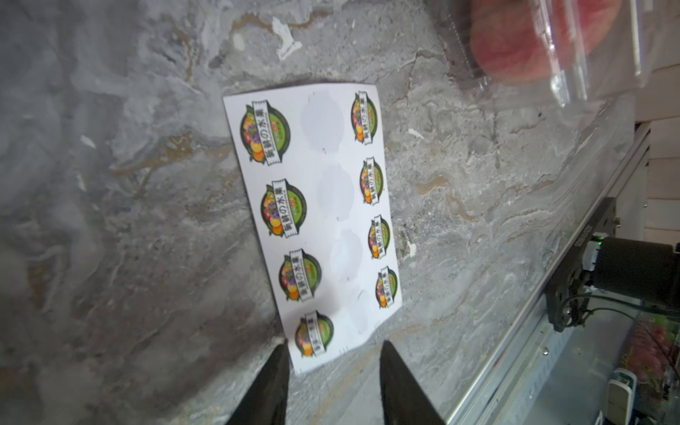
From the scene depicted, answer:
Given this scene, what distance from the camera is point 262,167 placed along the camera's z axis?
0.098 meters

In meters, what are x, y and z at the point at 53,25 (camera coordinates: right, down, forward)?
(-0.078, -0.050, 0.066)

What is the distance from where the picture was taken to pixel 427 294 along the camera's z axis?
161 millimetres

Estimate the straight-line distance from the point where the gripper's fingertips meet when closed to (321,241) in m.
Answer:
0.045

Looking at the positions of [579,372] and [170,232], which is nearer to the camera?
[170,232]

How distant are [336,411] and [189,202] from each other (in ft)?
0.422

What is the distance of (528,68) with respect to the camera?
12.1cm

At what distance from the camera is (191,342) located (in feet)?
0.305

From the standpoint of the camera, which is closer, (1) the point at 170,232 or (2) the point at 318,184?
(1) the point at 170,232

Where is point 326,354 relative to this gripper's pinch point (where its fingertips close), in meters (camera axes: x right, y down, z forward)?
(-0.004, 0.017, 0.030)

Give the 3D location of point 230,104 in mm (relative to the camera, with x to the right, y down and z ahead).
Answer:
(-39, -40, 90)

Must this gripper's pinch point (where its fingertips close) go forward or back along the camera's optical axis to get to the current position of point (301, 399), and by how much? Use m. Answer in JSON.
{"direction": "forward", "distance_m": 0.026}

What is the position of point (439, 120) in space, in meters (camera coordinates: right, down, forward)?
(0.065, -0.056, 0.147)

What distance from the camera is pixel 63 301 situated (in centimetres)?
7.4

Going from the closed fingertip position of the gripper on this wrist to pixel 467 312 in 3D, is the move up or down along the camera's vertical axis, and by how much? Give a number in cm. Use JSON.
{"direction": "down", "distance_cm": 2.0}

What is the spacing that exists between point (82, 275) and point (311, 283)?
0.081 m

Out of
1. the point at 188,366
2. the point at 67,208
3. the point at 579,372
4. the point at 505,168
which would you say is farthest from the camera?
the point at 579,372

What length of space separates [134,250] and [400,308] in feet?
0.446

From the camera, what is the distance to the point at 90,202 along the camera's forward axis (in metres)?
0.074

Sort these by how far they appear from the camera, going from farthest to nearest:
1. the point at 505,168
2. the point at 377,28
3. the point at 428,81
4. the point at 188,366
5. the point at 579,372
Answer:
the point at 579,372
the point at 505,168
the point at 428,81
the point at 377,28
the point at 188,366

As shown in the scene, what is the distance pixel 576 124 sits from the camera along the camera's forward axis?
24.8cm

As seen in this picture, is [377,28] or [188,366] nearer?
[188,366]

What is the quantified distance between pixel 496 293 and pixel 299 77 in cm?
22.3

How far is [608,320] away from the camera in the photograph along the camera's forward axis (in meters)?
0.412

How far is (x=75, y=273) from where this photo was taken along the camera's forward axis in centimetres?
7.4

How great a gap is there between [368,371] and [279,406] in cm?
7.8

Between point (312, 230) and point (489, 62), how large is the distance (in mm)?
135
